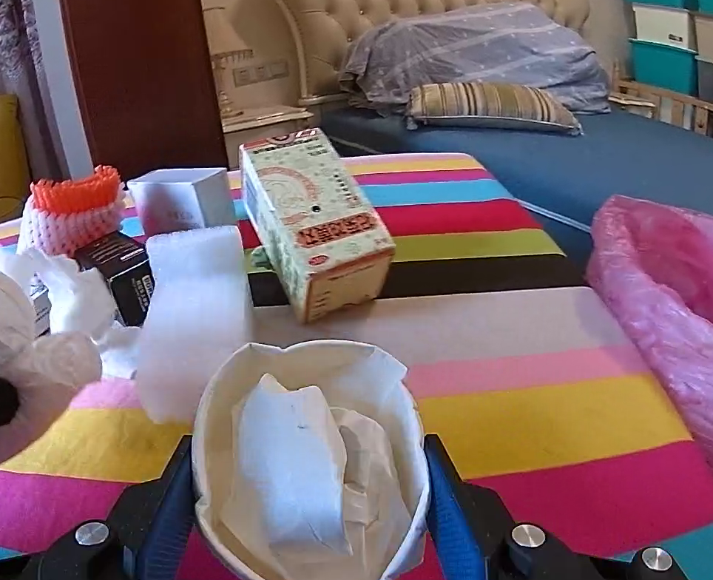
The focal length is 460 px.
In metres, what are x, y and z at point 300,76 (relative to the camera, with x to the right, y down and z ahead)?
(-0.239, -1.007, 1.973)

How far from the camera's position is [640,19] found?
245.2 cm

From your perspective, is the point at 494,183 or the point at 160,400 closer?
the point at 160,400

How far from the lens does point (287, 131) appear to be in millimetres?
1751

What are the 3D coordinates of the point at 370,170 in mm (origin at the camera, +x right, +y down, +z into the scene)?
(17, -138, 518)

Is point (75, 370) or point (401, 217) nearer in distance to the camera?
point (75, 370)

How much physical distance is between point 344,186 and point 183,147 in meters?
0.73

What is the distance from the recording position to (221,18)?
158.8 centimetres

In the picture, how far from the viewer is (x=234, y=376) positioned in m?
0.12

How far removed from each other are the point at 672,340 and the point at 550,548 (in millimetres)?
176

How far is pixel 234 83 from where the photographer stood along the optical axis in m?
1.91

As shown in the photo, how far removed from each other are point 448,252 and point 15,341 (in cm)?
27.1

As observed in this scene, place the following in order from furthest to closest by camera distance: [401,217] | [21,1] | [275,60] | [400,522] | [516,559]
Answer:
1. [275,60]
2. [21,1]
3. [401,217]
4. [400,522]
5. [516,559]

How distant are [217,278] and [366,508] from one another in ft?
0.57

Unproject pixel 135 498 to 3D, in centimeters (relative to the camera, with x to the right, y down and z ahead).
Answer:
(-4.5, 4.3, 7.9)

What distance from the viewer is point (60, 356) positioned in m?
0.14

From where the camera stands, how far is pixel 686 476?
0.460 feet

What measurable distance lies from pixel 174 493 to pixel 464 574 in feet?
0.20

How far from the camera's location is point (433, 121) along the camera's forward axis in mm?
1355

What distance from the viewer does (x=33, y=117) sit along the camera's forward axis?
143.3 cm

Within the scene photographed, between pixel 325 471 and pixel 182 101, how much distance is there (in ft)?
2.91

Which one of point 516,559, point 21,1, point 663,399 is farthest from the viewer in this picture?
point 21,1

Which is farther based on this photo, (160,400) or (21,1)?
(21,1)
